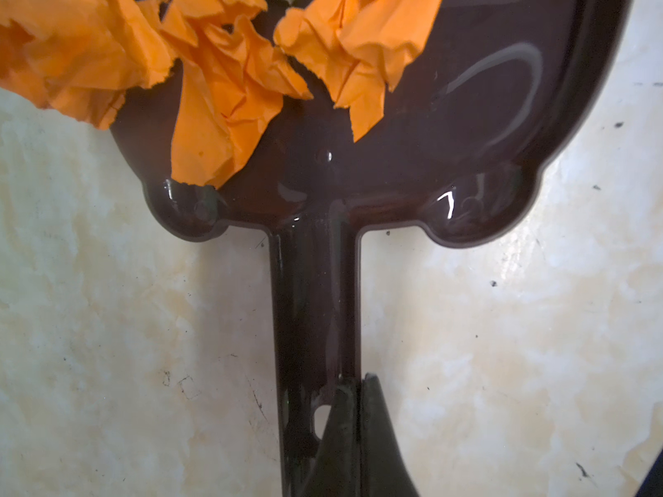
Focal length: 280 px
**Question:** quick q: point (95, 455) under 9.5 cm from the cam? Return a boolean.
**Answer:** false

**Question:** How far away does point (535, 219) sit from the point where this was shot? [cm] Number only.
**Answer:** 10.1

**Question:** What's the z-distance of point (264, 375) from the camera? [cm] Number only.
**Answer:** 15.5

**Question:** What depth would a depth sensor at the camera report for point (412, 254)? [cm] Number only.
**Answer:** 11.7

